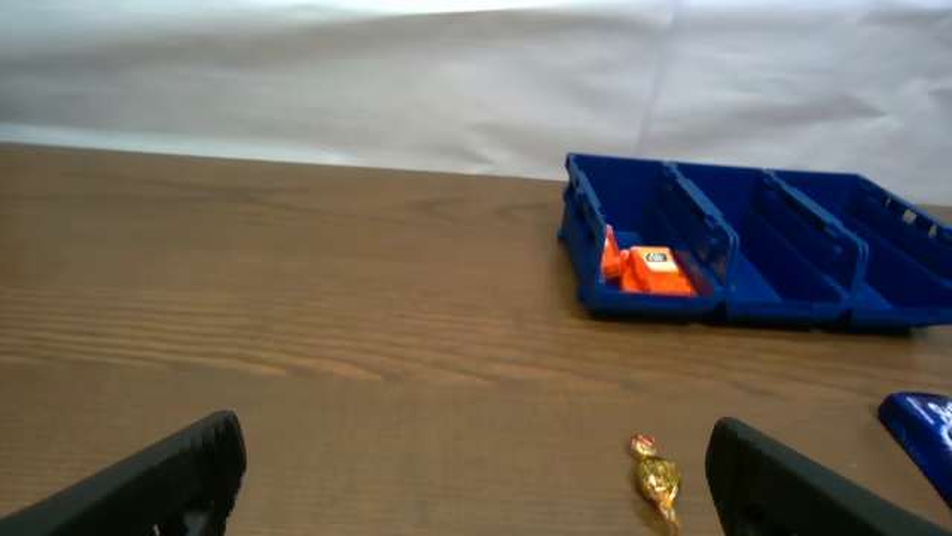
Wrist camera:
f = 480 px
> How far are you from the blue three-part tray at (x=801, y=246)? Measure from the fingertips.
42.8 centimeters
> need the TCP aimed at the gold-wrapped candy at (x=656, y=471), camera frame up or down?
down
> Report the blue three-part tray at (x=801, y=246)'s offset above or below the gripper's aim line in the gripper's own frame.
9.1 centimeters down
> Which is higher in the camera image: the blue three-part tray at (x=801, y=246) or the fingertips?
the blue three-part tray at (x=801, y=246)
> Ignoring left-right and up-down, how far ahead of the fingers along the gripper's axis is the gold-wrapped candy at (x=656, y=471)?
12.5 centimeters
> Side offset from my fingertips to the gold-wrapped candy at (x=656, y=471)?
9.9 centimeters to the right
